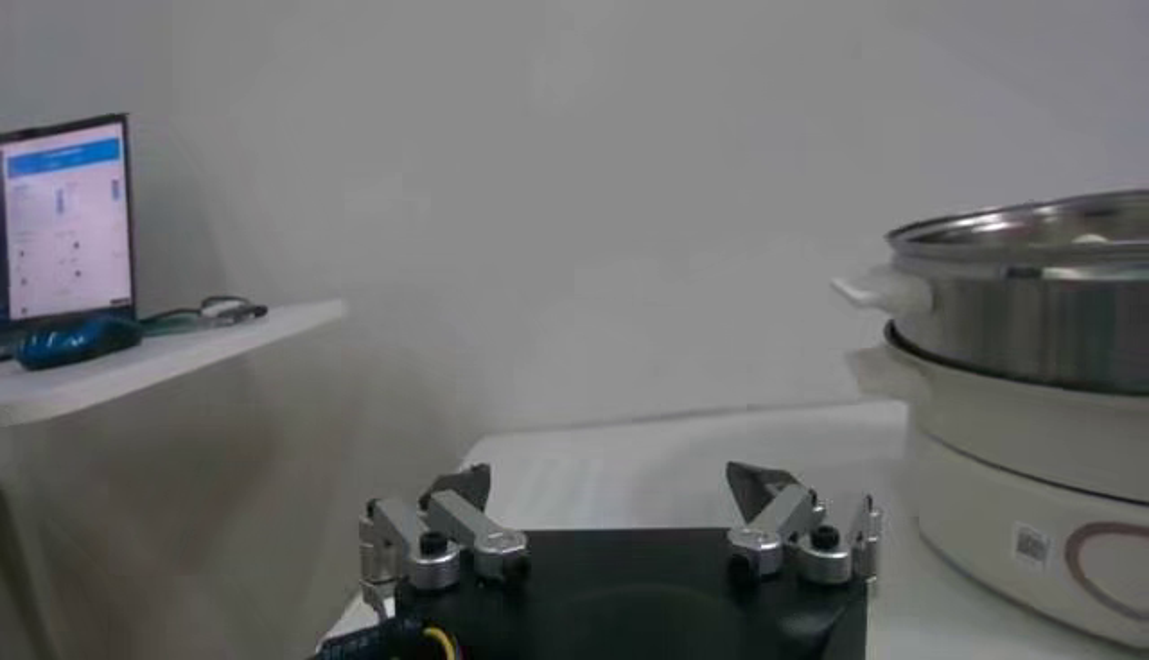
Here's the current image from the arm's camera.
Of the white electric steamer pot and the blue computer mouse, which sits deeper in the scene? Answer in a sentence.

Of the white electric steamer pot and the blue computer mouse, the one farther from the camera is the blue computer mouse.

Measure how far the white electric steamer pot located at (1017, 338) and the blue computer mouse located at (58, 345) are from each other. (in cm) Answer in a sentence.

A straight line from the white electric steamer pot located at (1017, 338) to the blue computer mouse located at (58, 345) would be 63.4cm long.

